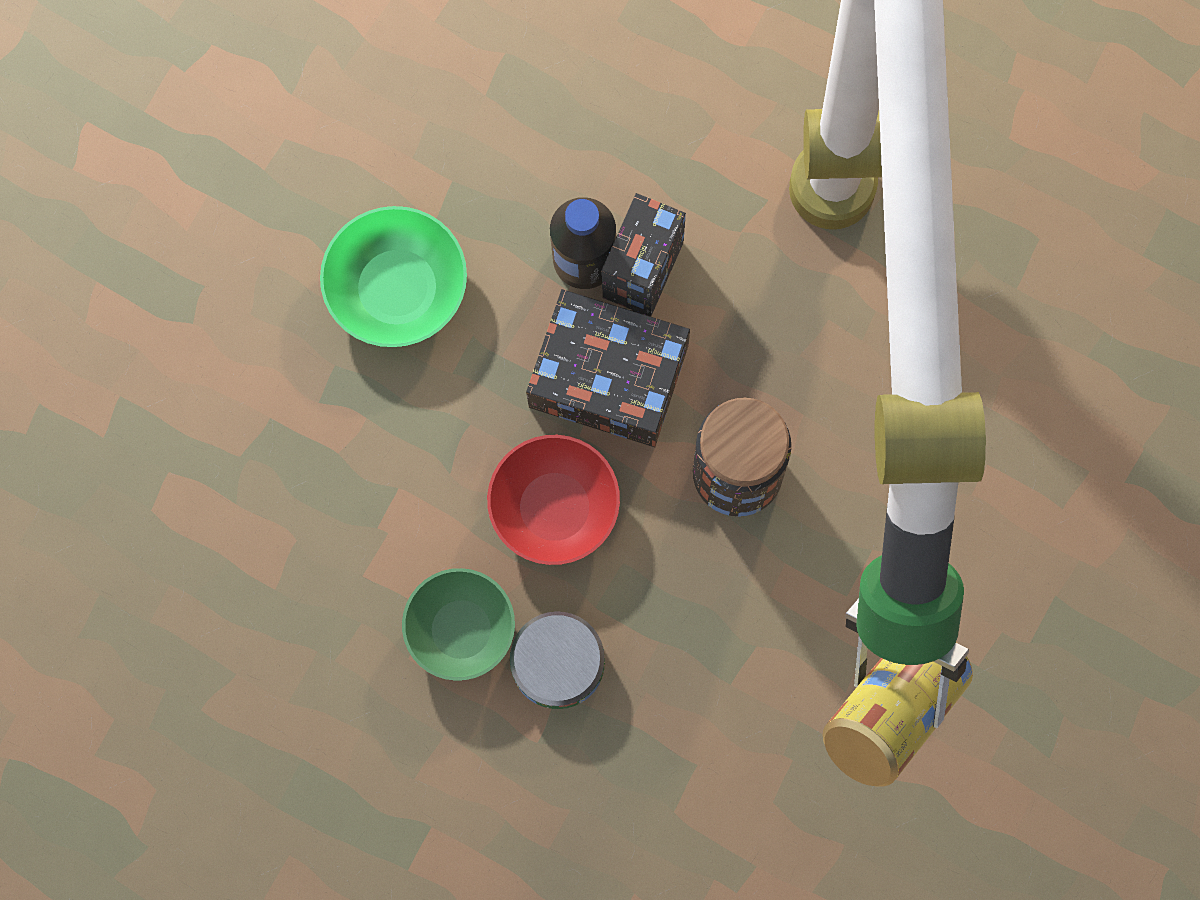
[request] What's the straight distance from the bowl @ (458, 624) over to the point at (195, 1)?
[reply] 0.67 m
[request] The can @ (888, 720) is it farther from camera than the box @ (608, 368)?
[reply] no
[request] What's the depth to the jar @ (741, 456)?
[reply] 1.97 m
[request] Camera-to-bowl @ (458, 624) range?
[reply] 2.08 m
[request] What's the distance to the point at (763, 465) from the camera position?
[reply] 1.97 m
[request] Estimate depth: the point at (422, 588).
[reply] 2.06 m
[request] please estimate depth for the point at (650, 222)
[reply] 2.07 m
